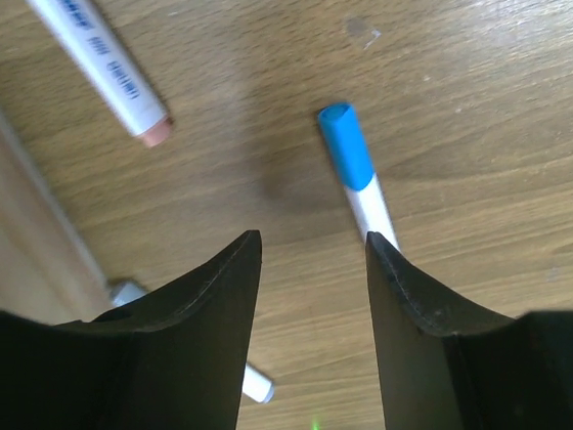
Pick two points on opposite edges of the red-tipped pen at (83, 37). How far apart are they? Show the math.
True span ≈ 1.4 cm
Edges: (67, 50), (106, 21)
Apparent span = √((106 - 67)² + (50 - 21)²) = 49 px
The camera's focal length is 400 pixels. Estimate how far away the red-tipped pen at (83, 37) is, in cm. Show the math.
Distance = focal length · true span / apparent span = 400 · 1.4 / 49 = 11.4 cm
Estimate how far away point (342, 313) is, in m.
0.214
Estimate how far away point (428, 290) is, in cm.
9.0
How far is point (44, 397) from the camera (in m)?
0.043
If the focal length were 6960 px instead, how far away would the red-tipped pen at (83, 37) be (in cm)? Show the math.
Distance = focal length · true span / apparent span = 6960 · 1.4 / 49 = 198.9 cm
